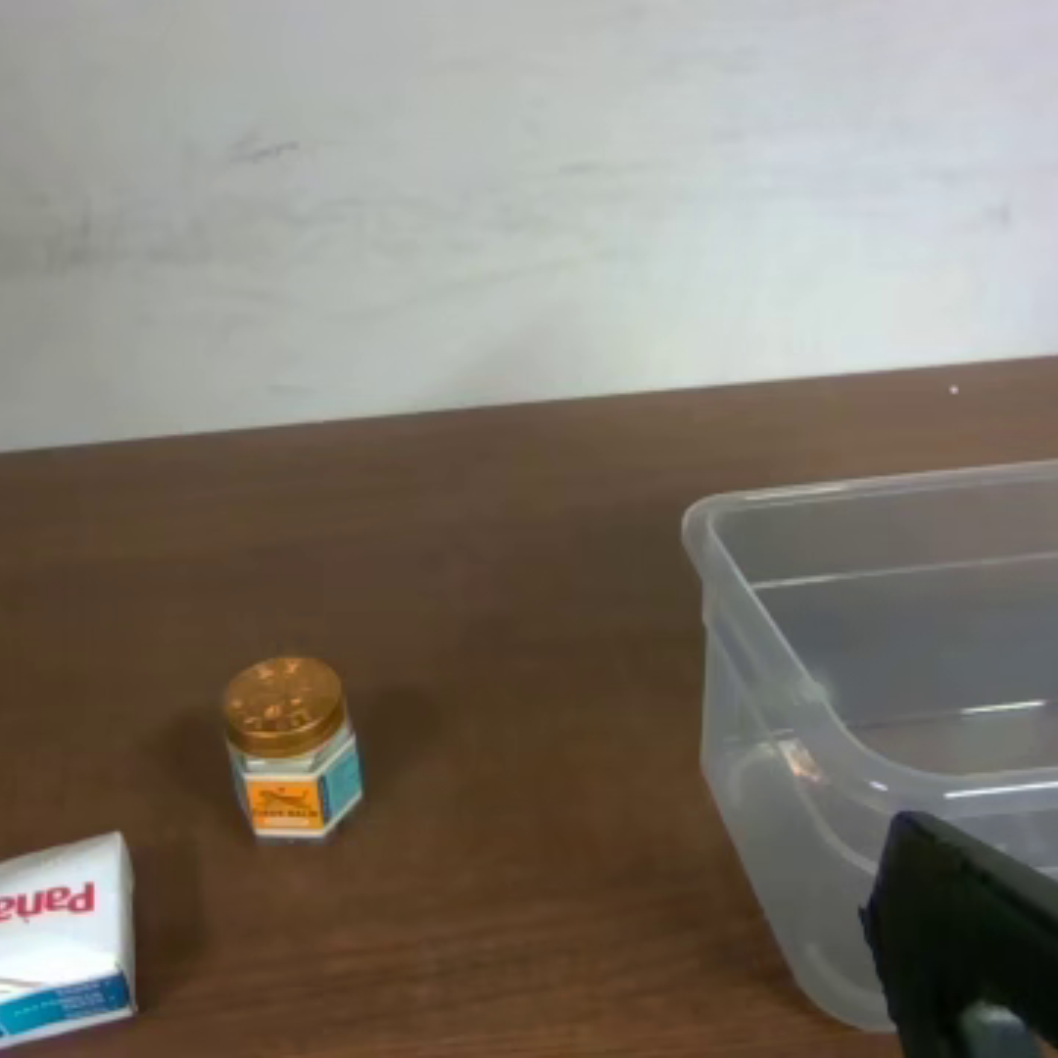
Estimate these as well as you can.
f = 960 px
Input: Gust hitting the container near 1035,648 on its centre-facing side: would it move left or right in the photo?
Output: right
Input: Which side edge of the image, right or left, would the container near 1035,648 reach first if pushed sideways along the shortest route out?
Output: right
